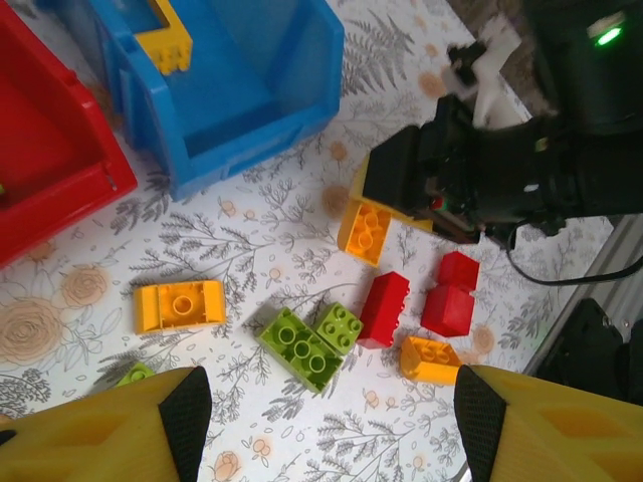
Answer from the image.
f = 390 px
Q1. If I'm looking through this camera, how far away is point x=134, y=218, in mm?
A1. 296 mm or so.

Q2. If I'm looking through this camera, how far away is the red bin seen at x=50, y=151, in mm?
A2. 283 mm or so.

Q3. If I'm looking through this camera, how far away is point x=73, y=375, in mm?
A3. 254 mm or so.

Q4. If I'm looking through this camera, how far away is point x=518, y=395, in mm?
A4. 73 mm or so.

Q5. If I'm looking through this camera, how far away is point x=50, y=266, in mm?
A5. 266 mm or so.

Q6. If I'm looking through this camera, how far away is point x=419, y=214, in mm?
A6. 249 mm or so.

